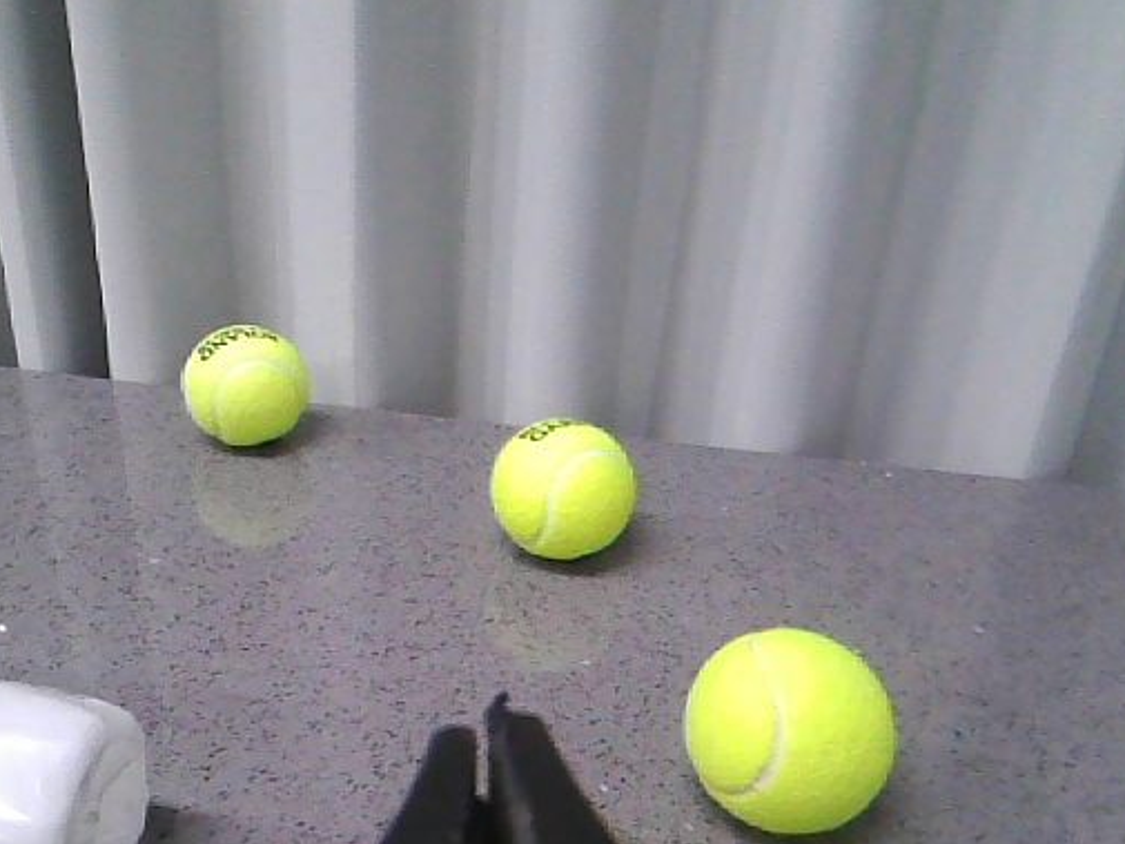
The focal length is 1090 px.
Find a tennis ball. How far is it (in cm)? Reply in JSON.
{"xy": [791, 729], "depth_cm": 34.4}
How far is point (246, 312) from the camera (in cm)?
70.7
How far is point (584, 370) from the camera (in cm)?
65.9
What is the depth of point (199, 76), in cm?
63.9
